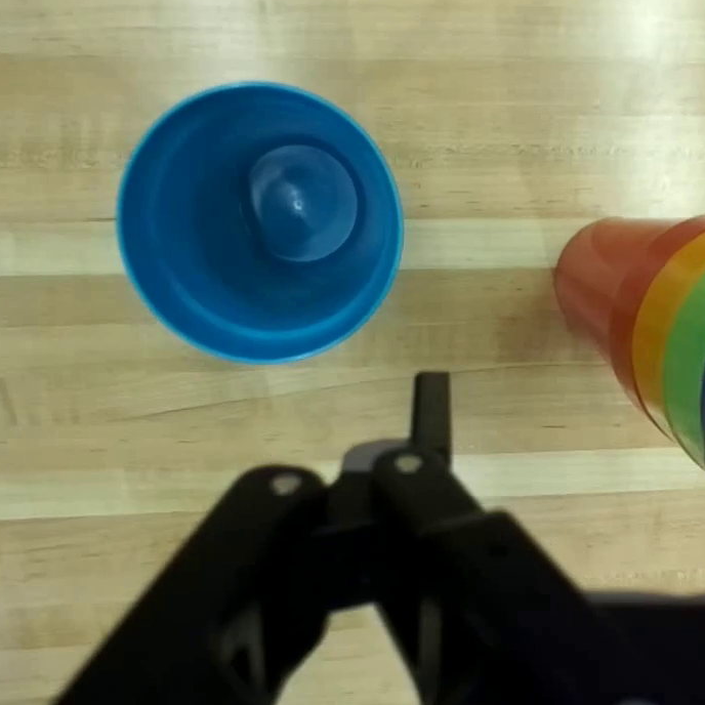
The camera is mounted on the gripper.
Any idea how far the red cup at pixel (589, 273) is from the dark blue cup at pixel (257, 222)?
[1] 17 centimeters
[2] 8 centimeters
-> 1
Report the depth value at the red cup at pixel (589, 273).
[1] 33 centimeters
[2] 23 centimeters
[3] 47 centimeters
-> 1
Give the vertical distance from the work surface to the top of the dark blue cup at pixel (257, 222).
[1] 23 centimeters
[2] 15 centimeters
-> 2
